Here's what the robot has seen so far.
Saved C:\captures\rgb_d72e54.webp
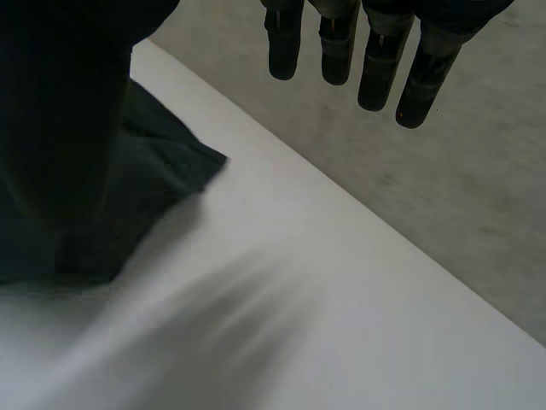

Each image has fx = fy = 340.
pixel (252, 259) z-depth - 36.1 centimetres
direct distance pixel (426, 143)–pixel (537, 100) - 17.4 centimetres
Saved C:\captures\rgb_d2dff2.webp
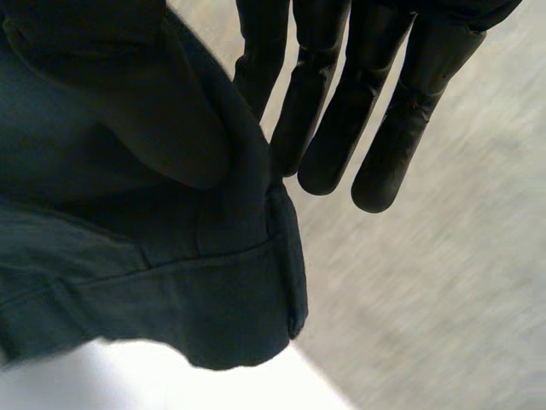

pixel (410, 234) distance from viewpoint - 64.0 centimetres
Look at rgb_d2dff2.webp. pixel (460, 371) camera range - 60.7 centimetres
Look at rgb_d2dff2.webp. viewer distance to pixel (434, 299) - 62.3 centimetres
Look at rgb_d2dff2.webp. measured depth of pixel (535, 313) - 56.7 centimetres
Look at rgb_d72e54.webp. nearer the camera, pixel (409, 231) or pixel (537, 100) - Pixel (537, 100)
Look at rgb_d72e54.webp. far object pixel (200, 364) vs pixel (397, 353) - Pixel (397, 353)
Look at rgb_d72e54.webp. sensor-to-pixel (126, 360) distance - 21.8 centimetres
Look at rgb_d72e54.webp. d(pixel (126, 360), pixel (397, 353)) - 27.3 centimetres
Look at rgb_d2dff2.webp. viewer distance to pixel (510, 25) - 58.1 centimetres
